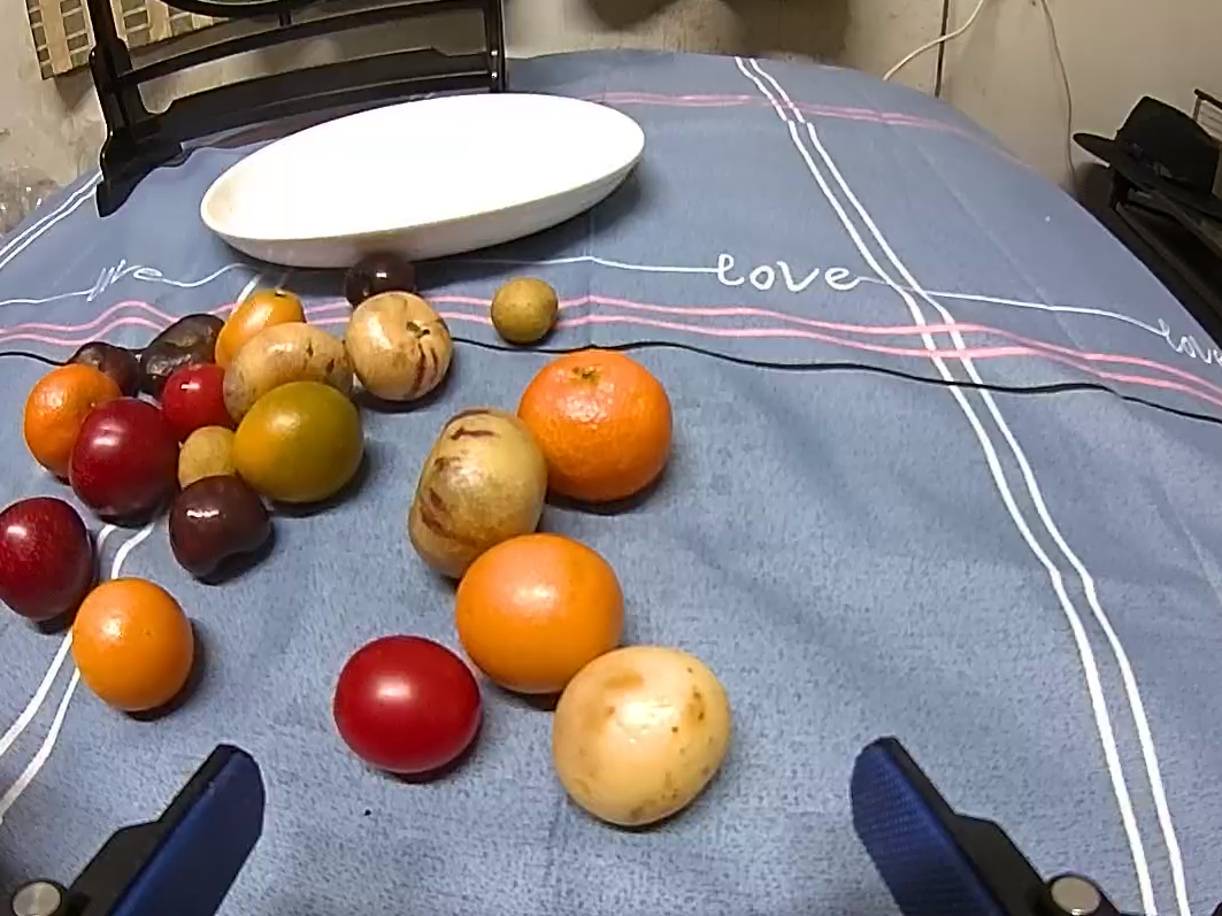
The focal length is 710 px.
[request] need width of the red tomato at (406, 701)
[centimeters]
[reply] Roughly 3.4 cm.
[request] Tell me the width of the pale round fruit at (642, 722) in the real world. [centimeters]
[reply] 3.6 cm wide.
[request] Estimate the distance from the camera to the pale round fruit at (642, 722). [centimeters]
[reply] 13.2 cm, roughly.
